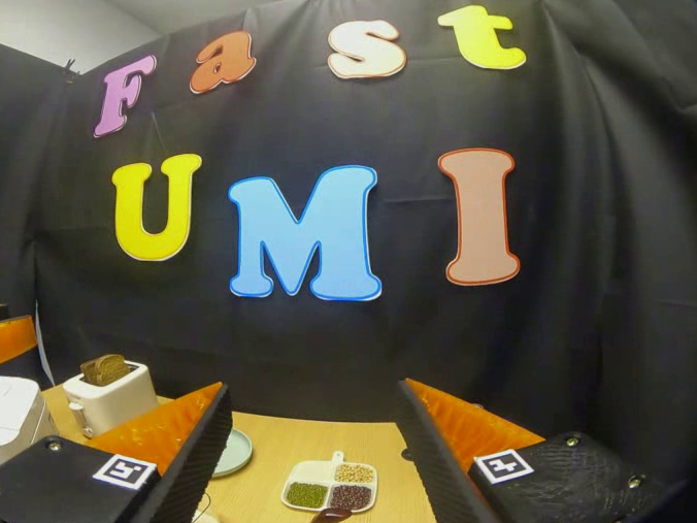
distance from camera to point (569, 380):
571 millimeters
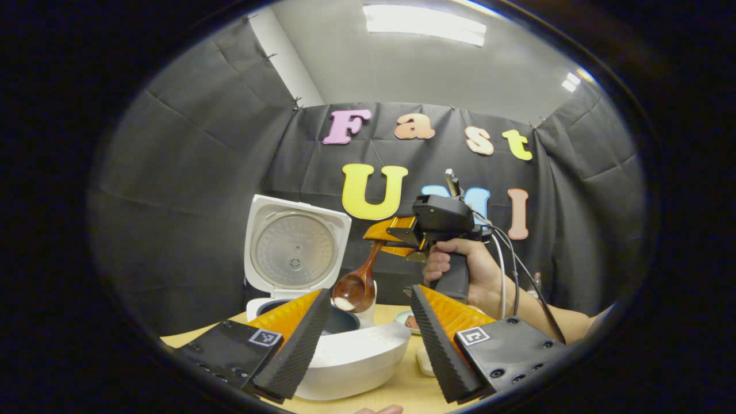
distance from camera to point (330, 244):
451 millimeters
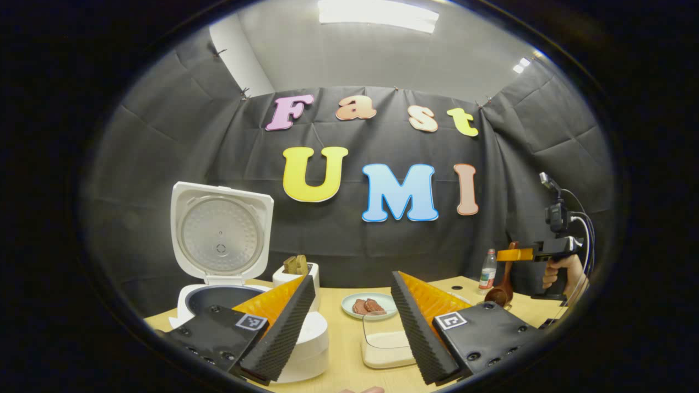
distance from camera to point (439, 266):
762 millimeters
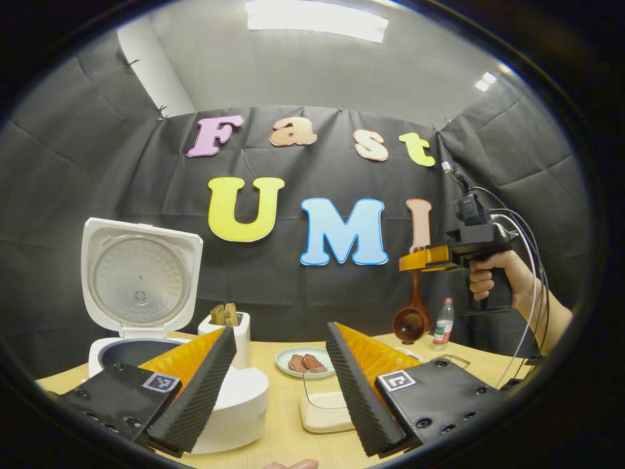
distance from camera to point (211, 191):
875 millimeters
